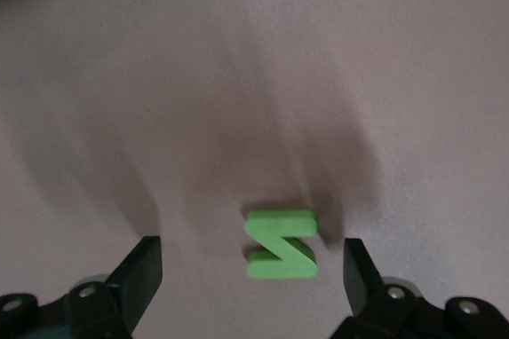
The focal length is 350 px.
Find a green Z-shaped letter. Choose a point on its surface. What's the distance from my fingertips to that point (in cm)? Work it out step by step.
Where the fingertips would meet: at (252, 259), depth ≈ 16.4 cm
Green Z-shaped letter: at (285, 259), depth ≈ 15.5 cm
Forward = object depth - fingertip depth = 15.5 - 16.4 = -0.9 cm
Right of the fingertips ≈ 1.6 cm
Down from the fingertips ≈ -0.4 cm
Total distance = √(forward² + right² + down²) = √((-0.9)² + 1.6² + (-0.4)²) = 1.9 cm
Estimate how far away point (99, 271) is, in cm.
16.5
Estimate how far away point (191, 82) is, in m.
0.147
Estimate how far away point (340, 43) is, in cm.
14.3
